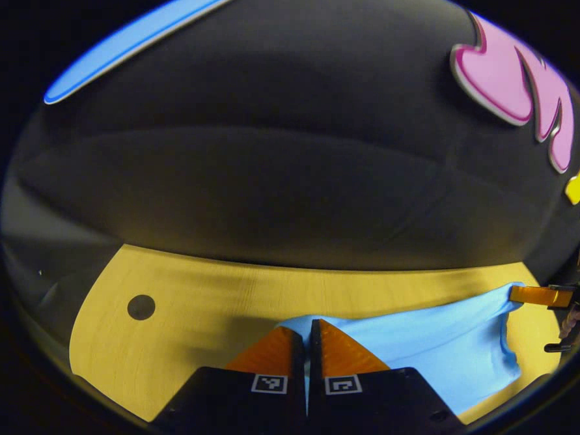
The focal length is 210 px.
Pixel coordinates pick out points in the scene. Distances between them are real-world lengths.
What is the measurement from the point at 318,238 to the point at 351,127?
144mm

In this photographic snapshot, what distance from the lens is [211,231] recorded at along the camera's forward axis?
0.765 ft

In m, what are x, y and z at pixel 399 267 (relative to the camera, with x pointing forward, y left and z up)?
(0.306, -0.183, -0.095)

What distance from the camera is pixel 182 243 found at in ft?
0.891

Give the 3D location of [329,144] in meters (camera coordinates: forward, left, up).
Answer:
(0.134, -0.026, 0.057)

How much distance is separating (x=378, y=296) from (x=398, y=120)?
0.983 ft

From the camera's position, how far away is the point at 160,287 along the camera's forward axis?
0.287 meters

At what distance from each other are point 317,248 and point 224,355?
208mm

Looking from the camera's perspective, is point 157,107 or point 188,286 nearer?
point 157,107

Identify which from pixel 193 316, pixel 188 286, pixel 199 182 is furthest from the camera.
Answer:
pixel 188 286

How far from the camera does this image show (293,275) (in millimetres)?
332

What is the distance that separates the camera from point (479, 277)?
0.312m

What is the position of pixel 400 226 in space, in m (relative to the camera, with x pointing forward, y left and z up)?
(0.200, -0.118, -0.010)

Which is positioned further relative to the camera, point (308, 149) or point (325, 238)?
point (325, 238)

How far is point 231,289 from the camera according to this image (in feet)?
0.989

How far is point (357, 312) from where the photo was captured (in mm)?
273

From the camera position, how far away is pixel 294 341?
0.325ft

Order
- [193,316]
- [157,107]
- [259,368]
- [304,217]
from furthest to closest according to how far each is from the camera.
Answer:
[193,316], [304,217], [157,107], [259,368]

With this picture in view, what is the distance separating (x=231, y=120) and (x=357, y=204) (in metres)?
0.130

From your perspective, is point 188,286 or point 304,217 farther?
point 188,286

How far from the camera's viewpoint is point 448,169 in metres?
0.135

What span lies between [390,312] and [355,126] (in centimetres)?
30.6

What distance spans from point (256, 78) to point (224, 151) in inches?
2.56
